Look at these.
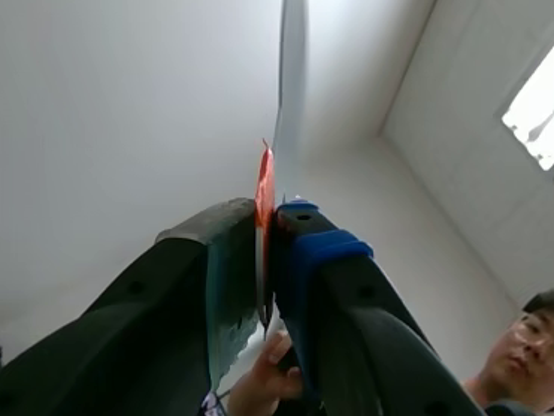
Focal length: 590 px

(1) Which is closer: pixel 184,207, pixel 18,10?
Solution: Pixel 18,10.
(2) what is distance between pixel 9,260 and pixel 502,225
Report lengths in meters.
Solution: Approx. 1.94 m.
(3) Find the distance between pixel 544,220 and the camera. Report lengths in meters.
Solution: Approx. 2.18 m.
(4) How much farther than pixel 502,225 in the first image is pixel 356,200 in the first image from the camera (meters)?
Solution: Approx. 0.42 m.
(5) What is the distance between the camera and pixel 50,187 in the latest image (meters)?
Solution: Approx. 1.88 m.
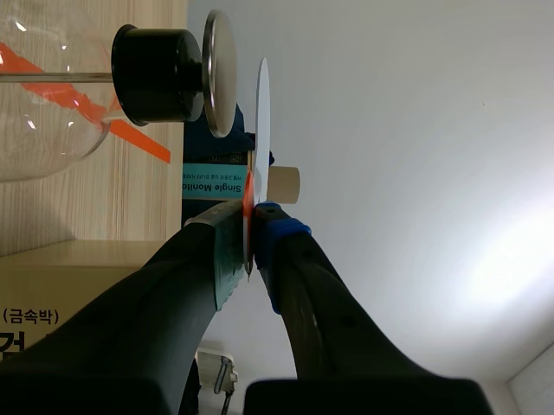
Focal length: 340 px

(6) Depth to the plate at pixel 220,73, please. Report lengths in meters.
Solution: Approx. 0.14 m.
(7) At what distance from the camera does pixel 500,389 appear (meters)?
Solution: Approx. 2.38 m.
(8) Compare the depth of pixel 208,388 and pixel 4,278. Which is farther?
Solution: Pixel 208,388.
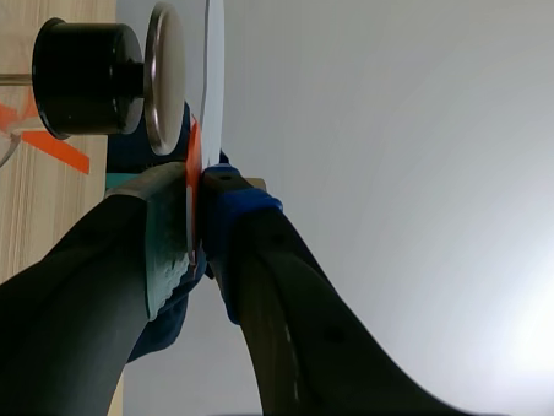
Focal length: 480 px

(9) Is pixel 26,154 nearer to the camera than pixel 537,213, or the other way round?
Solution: Pixel 26,154.
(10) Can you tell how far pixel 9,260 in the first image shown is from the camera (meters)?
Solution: Approx. 2.14 m.
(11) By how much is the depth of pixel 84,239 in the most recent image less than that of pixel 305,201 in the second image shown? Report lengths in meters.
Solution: 1.23 m.
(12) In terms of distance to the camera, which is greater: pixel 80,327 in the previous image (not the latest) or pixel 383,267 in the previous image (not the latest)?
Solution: Pixel 383,267 in the previous image (not the latest).
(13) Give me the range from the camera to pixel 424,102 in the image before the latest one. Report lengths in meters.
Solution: Approx. 1.04 m.
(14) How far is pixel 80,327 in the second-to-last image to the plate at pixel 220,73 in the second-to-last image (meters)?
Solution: Approx. 0.11 m.
